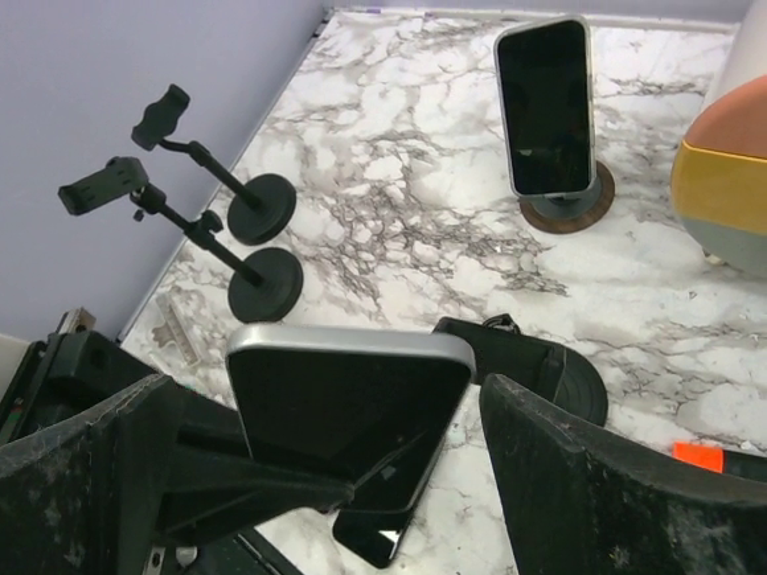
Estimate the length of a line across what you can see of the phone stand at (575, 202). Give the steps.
Physical size: about 9.0 cm
Edge pixels: (531, 224), (614, 183)
Apparent size = sqrt((614 - 531)^2 + (224 - 183)^2) = 93 px
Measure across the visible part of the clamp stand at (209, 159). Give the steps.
Physical size: about 22.5 cm
Edge pixels: (151, 104), (282, 228)
Apparent size = sqrt((282 - 151)^2 + (228 - 104)^2) = 180 px
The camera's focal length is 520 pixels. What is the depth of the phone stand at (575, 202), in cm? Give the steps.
Distance = focal length * physical size / apparent size = 520 * 9.0 / 93 = 50.3 cm
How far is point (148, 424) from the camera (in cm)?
12.5
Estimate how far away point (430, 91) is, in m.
0.691
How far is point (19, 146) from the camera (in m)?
0.640
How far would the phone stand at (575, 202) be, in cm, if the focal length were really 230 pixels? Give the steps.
Distance = focal length * physical size / apparent size = 230 * 9.0 / 93 = 22.3 cm
